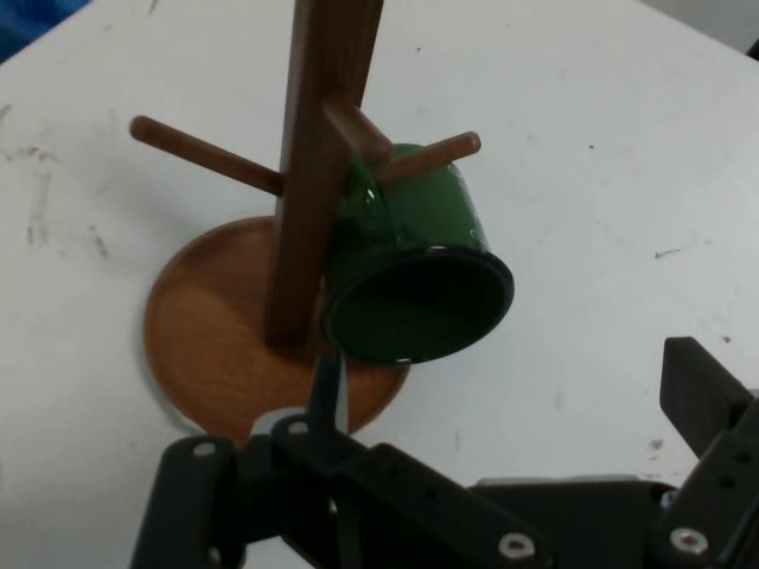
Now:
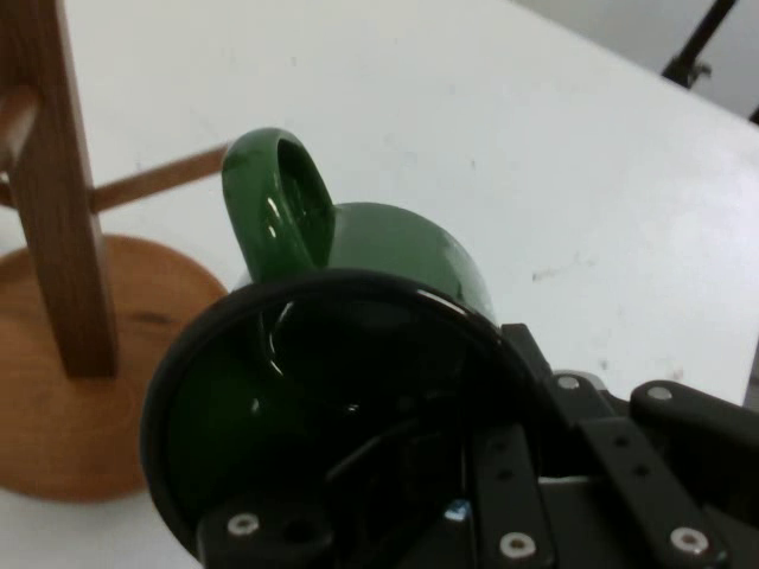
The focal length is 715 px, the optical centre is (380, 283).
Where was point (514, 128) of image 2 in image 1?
[626, 115]
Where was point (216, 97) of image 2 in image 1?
hidden
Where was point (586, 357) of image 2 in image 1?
[710, 332]
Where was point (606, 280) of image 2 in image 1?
[723, 259]
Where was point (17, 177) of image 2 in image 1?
[295, 171]
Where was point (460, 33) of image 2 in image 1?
[569, 23]
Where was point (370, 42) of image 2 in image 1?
[486, 33]
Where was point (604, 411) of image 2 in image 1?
on the gripper
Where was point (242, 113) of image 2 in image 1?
[378, 103]
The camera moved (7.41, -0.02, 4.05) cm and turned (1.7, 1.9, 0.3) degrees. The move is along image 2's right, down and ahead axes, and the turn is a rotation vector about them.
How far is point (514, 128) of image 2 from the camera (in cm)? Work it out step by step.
Same point in image 1: (626, 115)
Lens distortion: small
Corrected for the turn = (626, 115) rotated by (-1.7, -1.9, -0.3) degrees = (597, 138)
Parallax in x = 597 - 514 = 83 px
Pixels from centre = 597 - 380 = 217 px
Depth = (focal length × move right - pixels from centre × move ahead) / parallax = (715 × 7.41 - 217 × 4.05) / 83 = (5298.15 - 878.85) / 83 = 4419.3 / 83 = 53.2 cm
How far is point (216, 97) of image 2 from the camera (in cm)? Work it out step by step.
Same point in image 1: hidden, so can't triangulate
Estimated depth ≈ 49.3 cm
